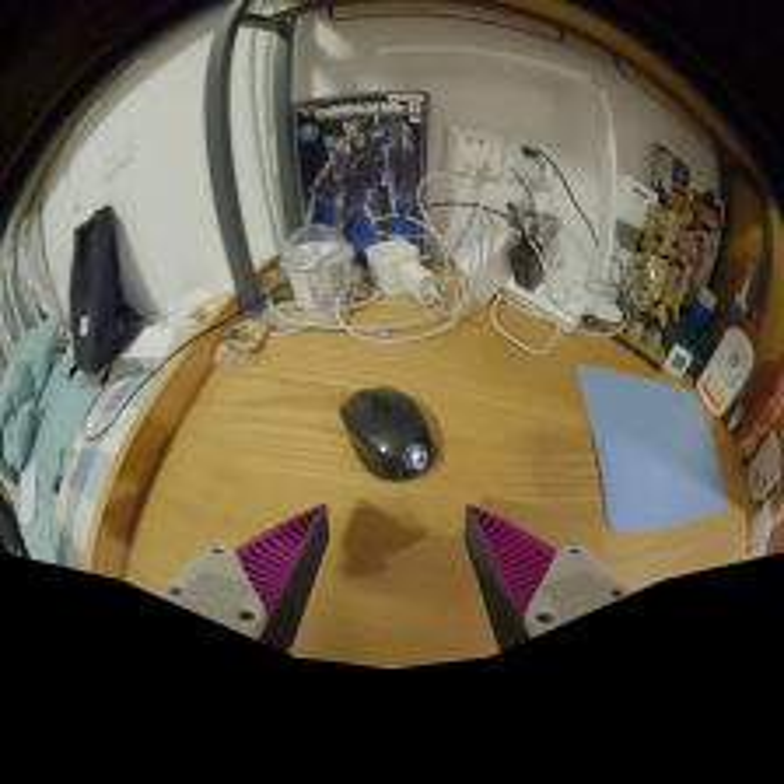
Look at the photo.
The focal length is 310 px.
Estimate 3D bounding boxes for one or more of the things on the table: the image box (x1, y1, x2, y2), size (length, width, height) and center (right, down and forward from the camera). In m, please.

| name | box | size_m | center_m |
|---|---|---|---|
| black computer mouse | [340, 388, 434, 480] | [0.082, 0.059, 0.034] | [-0.004, 0.037, 0.253] |

